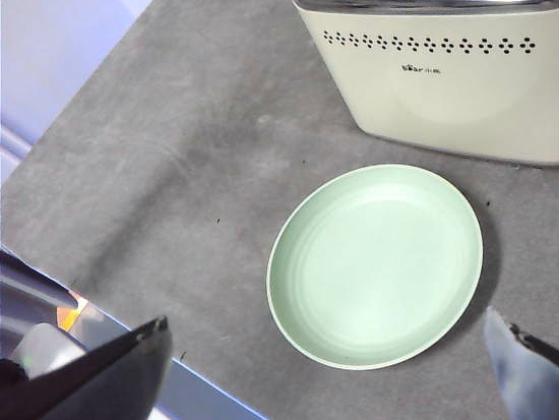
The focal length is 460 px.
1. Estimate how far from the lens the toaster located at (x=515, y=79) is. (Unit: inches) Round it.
12 in
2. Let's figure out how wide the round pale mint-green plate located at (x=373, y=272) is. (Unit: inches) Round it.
8 in
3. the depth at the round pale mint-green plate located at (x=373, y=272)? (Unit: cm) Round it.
41 cm
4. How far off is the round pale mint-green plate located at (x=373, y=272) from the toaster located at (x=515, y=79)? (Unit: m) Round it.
0.19 m
